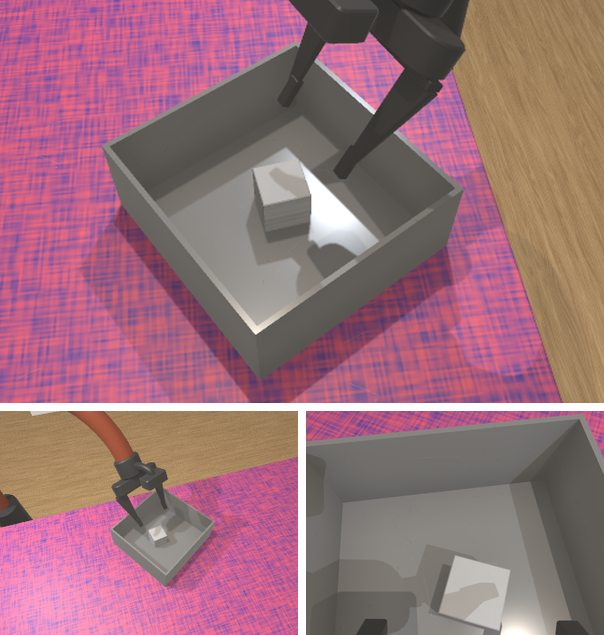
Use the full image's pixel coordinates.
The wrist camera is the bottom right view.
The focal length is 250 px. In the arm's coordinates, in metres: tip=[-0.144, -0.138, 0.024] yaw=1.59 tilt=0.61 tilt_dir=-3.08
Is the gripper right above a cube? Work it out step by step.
Cube: pixel (475, 593)
Where the gripper would land if it went straight down: (465, 629)
Error right in the picture ≈ 0.004 m
Error up in the picture ≈ 0.020 m
Picture right, in the arm's axes = (cos(yaw), sin(yaw)) = (cos(1.59), sin(1.59)) = (-0.019, 1.000)
Picture up, in the arm's axes = (-sin(yaw), cos(yaw)) = (-1.000, -0.019)
Move = error right * picture right + error up * picture up = 0.004 * (-0.019, 1.000) + 0.020 * (-1.000, -0.019) = (-0.020, 0.004) m
Target = tip + move = (-0.144, -0.138) + (-0.020, 0.004) = (-0.164, -0.134) m
Length of the move = sqrt((-0.020)^2 + 0.004^2) = 0.02040 m
Lined up (within 0.02 m)? 0.02040 >= 0.02, so no
